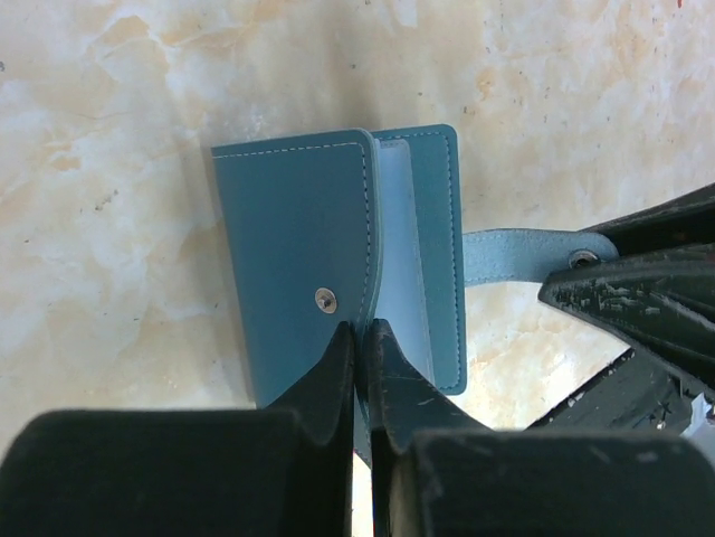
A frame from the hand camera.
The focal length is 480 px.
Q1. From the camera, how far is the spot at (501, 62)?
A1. 0.238 metres or so.

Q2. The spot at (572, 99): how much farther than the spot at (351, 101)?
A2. By about 0.075 metres.

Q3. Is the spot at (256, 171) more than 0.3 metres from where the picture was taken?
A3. No

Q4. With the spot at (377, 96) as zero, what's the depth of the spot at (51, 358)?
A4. About -0.048 metres.

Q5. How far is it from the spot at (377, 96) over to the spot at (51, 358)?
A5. About 0.154 metres apart.

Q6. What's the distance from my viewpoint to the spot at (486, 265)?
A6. That's 0.181 metres.

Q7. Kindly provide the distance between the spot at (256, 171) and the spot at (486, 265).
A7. Best guess: 0.090 metres.

